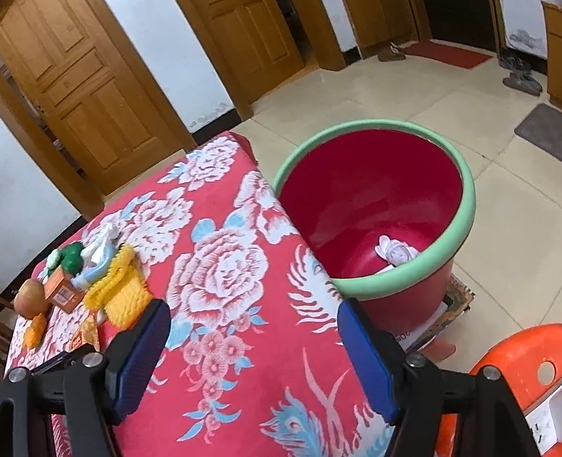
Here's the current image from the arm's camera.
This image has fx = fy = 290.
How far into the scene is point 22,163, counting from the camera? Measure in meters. That's 1.29 meters.
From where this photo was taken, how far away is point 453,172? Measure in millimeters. Around 278 millimeters.
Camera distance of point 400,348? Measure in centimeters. Looks like 8 centimeters.
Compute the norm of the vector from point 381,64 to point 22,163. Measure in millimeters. Around 2689 millimeters.
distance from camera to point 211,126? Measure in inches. That's 73 inches.
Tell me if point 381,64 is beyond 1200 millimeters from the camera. Yes
